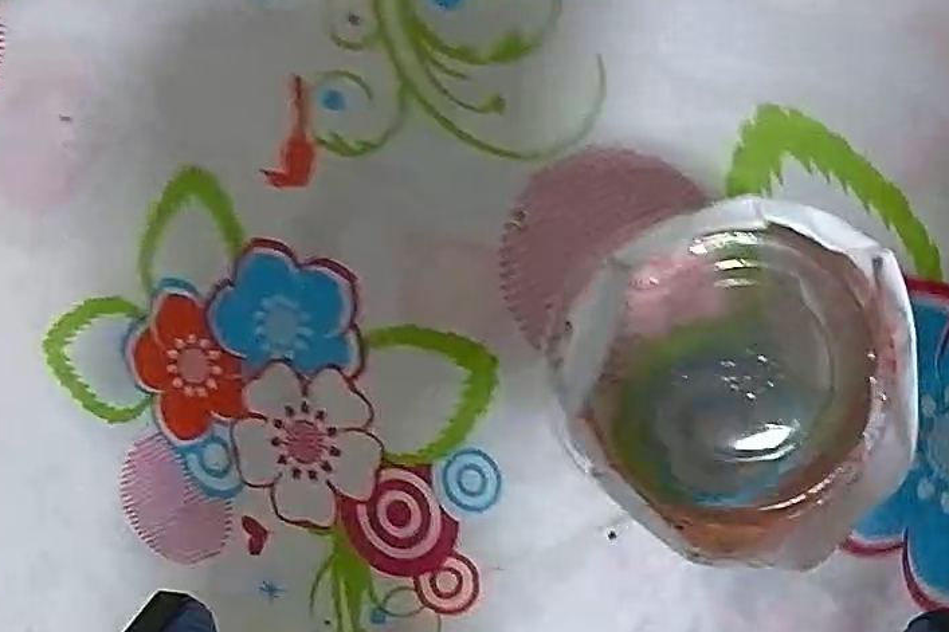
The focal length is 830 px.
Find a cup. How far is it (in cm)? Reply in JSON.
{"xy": [738, 392], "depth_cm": 13.1}
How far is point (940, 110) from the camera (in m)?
0.20
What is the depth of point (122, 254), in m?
0.21
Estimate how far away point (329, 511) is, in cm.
20.9
